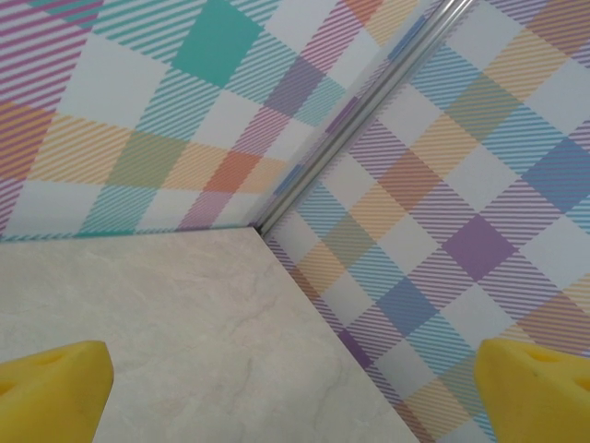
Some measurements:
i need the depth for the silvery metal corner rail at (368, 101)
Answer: 28.0 in
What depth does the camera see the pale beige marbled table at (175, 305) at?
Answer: 19.6 in
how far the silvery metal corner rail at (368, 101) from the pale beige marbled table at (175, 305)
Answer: 20.4 in
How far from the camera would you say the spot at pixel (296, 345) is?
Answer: 23.8 in
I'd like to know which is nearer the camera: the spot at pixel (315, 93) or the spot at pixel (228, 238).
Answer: The spot at pixel (315, 93)
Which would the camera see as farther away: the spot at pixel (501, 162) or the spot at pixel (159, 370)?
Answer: The spot at pixel (501, 162)
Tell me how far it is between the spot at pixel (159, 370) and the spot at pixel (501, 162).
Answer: 24.4 in
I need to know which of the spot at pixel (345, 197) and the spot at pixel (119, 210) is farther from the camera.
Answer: The spot at pixel (345, 197)
